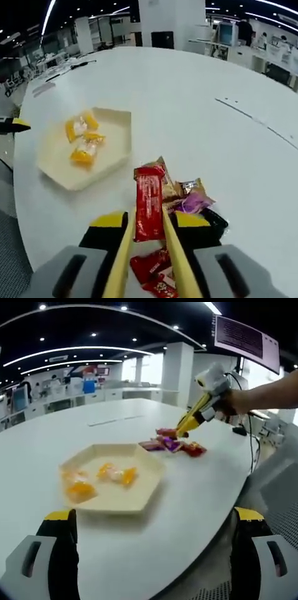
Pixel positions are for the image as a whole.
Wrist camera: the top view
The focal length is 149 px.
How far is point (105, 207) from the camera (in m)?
0.199
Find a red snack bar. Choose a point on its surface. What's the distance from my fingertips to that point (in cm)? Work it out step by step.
Where the fingertips would meet: at (163, 208), depth ≈ 12.8 cm
Red snack bar: at (147, 204), depth ≈ 13.0 cm
Ahead = object depth - fingertip depth = 13.0 - 12.8 = 0.2 cm
Right of the fingertips ≈ -1.5 cm
Down from the fingertips ≈ -0.3 cm
Total distance = √(ahead² + right² + down²) = √(0.2² + (-1.5)² + (-0.3)²) = 1.5 cm
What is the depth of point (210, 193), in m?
0.204
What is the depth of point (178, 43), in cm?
225.8
